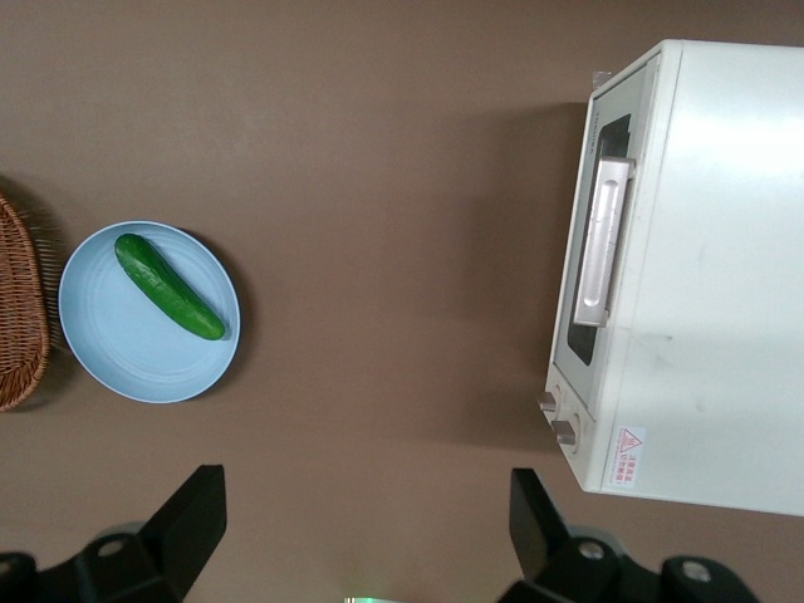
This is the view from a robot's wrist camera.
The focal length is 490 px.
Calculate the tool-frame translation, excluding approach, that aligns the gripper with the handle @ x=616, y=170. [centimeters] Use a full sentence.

To line the gripper up with the handle @ x=616, y=170 in its own frame, it should move 16.9 cm right and 12.6 cm up.

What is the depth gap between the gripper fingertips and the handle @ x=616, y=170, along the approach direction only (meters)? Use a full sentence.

For the fingertips to be even with the handle @ x=616, y=170, the arm must advance 0.234 m.

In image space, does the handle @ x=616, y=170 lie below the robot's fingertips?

No.

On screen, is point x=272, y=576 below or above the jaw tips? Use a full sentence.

In the photo, point x=272, y=576 is below the jaw tips.

